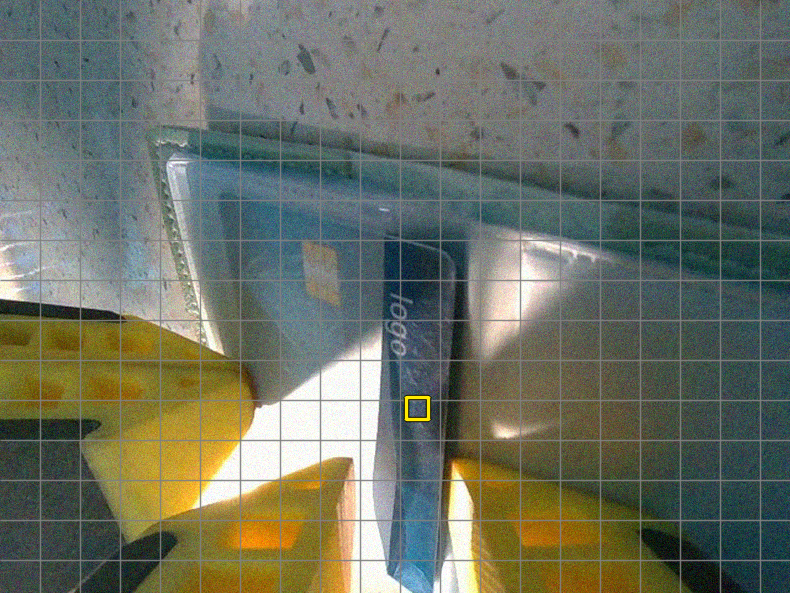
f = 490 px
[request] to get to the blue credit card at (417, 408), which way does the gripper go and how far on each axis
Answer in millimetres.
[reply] right by 2 / up by 17 / forward by 0
